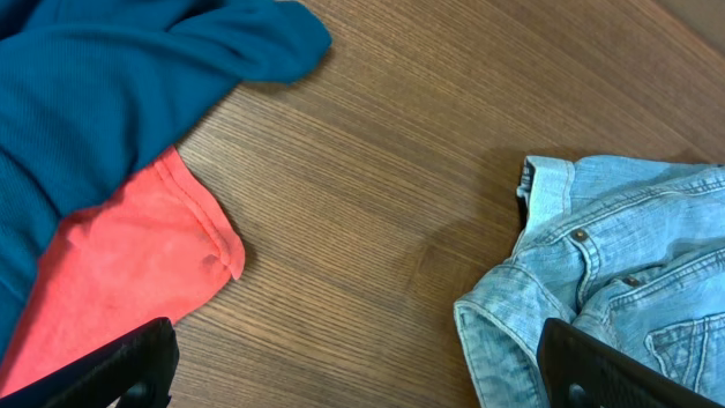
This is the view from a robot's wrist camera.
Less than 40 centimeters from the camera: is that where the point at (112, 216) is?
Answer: yes
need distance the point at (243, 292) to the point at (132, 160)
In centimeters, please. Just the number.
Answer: 9.4
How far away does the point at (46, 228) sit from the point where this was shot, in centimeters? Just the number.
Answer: 17.6
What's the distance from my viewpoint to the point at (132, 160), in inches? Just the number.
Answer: 7.7
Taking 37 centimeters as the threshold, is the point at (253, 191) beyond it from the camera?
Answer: no
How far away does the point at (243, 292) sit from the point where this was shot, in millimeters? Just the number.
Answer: 219
